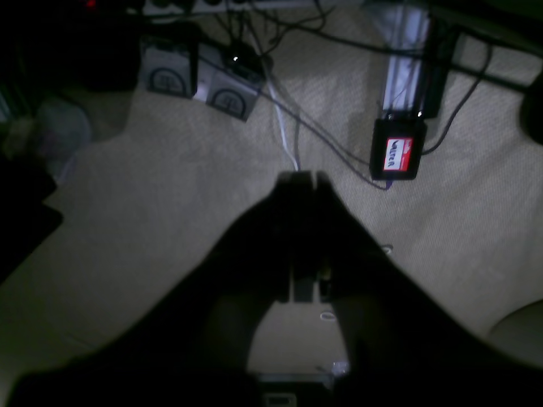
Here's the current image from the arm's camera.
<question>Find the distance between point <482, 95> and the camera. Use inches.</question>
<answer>The camera is 25.6 in from point <482, 95>.</answer>
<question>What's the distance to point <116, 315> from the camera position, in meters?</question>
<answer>I'd estimate 1.252 m.</answer>
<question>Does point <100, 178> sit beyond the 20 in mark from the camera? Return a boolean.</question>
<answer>true</answer>
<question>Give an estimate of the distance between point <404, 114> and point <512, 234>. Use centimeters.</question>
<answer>approx 53.3 cm</answer>
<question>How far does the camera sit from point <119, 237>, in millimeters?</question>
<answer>It's roughly 1011 mm from the lens.</answer>
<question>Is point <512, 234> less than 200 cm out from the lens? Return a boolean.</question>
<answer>true</answer>
